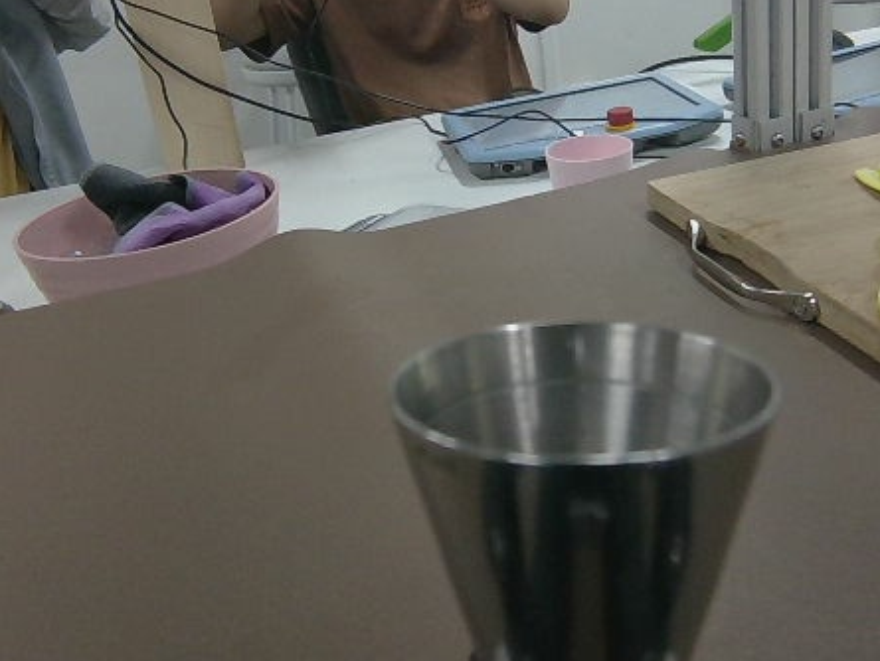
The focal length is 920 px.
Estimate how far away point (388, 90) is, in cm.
160.2
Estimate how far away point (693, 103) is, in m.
1.073
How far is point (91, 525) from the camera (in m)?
0.341
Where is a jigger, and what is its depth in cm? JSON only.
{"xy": [610, 566], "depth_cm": 15.1}
